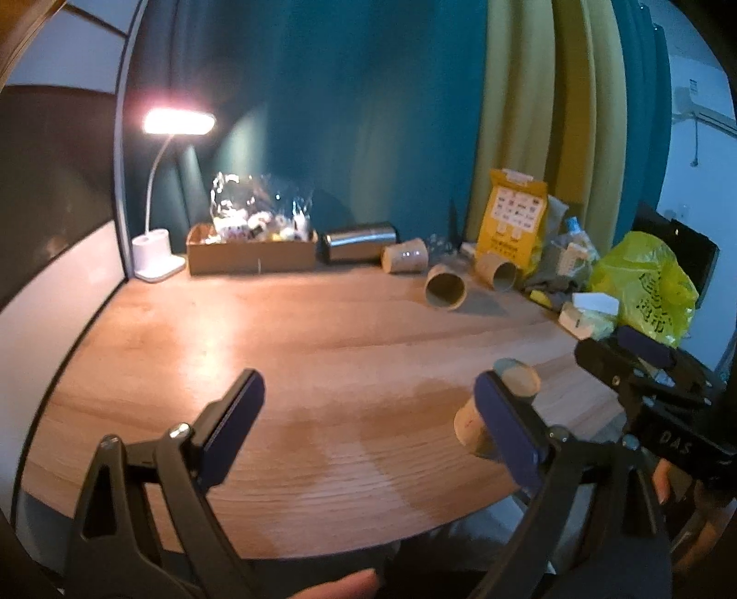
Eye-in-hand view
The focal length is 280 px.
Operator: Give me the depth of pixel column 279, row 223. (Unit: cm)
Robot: About 53.4 centimetres
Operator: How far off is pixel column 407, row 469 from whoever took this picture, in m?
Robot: About 0.221 metres
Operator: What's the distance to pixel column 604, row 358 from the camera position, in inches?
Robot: About 4.5 inches
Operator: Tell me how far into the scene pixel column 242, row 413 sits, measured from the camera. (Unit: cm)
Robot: About 9.4 centimetres
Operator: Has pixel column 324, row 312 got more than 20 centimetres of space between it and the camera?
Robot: Yes
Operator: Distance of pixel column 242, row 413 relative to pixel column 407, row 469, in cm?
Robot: About 18.7 centimetres
